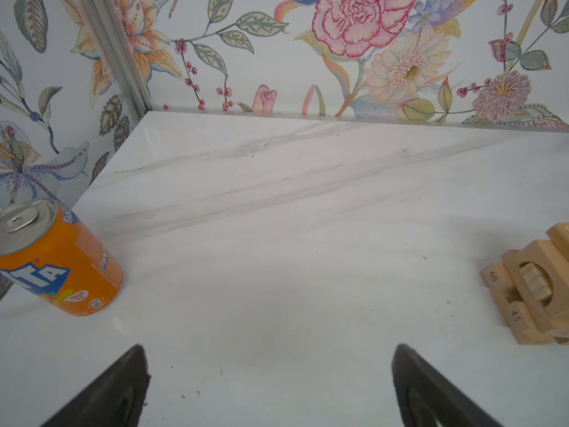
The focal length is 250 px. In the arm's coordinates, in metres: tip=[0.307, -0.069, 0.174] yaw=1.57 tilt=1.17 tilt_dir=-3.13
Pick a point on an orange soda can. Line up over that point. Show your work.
Orange soda can: pixel (41, 248)
Spot straight below the gripper: (271, 411)
Gap right in the image ≈ -0.180 m
Gap up in the image ≈ 0.090 m
Image right, in the arm's axes = (cos(yaw), sin(yaw)) = (cos(1.57), sin(1.57)) = (0.001, 1.000)
Image up, in the arm's axes = (-sin(yaw), cos(yaw)) = (-1.000, 0.001)
Move = gap right × image right + gap up × image up = -0.180 × (0.001, 1.000) + 0.090 × (-1.000, 0.001) = (-0.090, -0.180) m
Goal = tip + move = (0.307, -0.069) + (-0.090, -0.180) = (0.217, -0.249) m
Distance to move = √((-0.090)² + (-0.180)²) = 0.201 m
Lined up before moving (within 0.02 m)? 0.201 ≥ 0.02, so no
